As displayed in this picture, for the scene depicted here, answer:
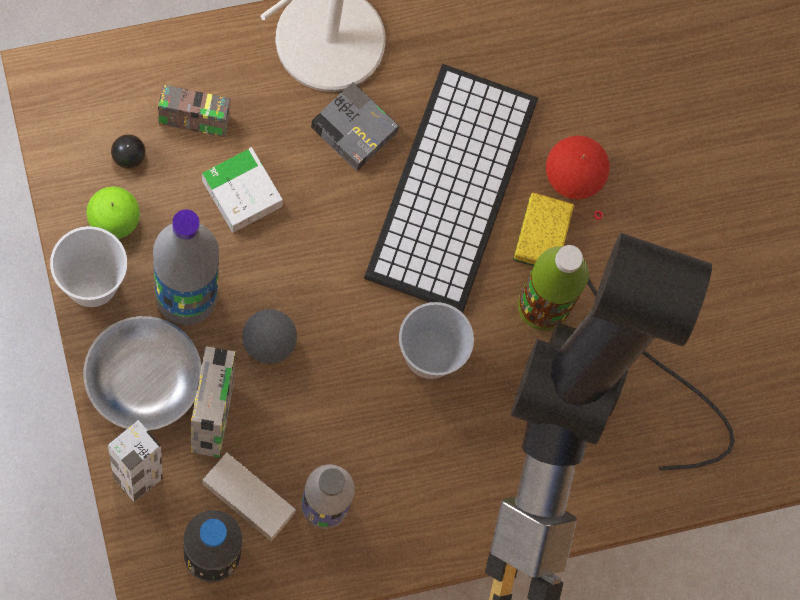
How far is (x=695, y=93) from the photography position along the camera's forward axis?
3018 mm

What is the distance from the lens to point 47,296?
354.1 cm

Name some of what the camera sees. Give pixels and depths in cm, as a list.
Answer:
- box [354, 126]: 293.6 cm
- bottle [327, 496]: 270.2 cm

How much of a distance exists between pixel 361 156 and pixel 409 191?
0.074 m

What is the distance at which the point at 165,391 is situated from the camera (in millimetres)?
2850

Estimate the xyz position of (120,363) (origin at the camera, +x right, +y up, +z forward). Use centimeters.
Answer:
(-34.0, -7.7, 285.5)

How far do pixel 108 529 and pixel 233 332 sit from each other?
0.285 meters

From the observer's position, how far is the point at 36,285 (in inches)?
139.52

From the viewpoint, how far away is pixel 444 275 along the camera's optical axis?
114.41 inches

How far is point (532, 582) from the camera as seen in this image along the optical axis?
250.6 centimetres

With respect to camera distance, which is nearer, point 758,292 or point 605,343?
point 605,343

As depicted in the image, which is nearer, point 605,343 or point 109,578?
point 605,343

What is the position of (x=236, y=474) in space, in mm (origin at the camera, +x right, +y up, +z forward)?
(-195, -208, 2805)

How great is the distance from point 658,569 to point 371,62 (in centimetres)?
97.9

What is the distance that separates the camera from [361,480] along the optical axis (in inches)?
112.04

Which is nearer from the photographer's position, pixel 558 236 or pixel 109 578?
pixel 558 236

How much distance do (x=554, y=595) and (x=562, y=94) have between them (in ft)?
2.505

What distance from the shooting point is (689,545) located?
3.523 m
